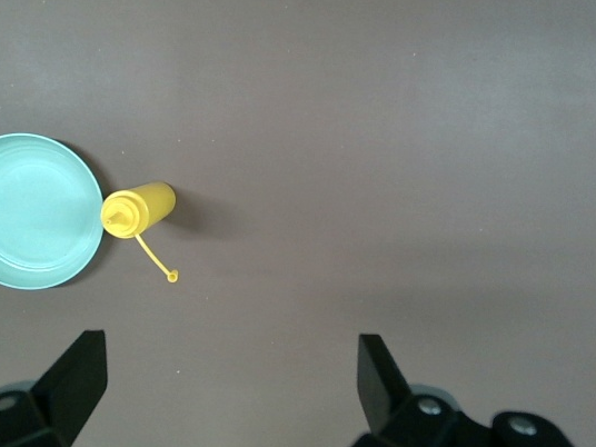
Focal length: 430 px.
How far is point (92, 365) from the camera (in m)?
0.139
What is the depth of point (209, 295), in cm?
57.0
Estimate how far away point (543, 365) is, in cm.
57.9
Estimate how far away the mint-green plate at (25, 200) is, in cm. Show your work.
Actual size ≈ 19.6 cm
Edges: (23, 133), (23, 288)
Size in pixels = 288 − 133 = 155 px
Distance from the camera = focal length × actual size / size in pixels = 430 × 19.6 / 155 = 54.4 cm
